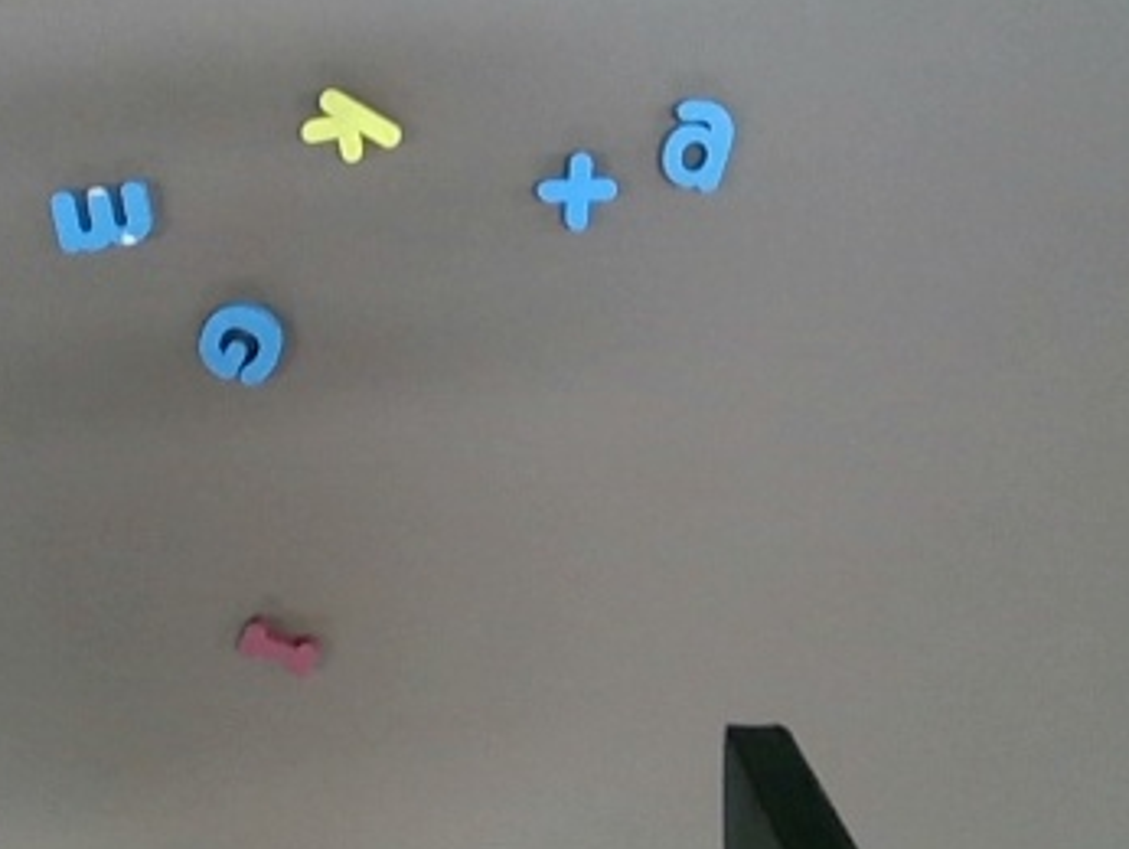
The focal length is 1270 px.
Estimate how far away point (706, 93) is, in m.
0.479
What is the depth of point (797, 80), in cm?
47.7
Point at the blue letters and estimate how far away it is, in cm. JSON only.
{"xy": [243, 344], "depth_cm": 50.1}
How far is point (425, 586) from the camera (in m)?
0.534
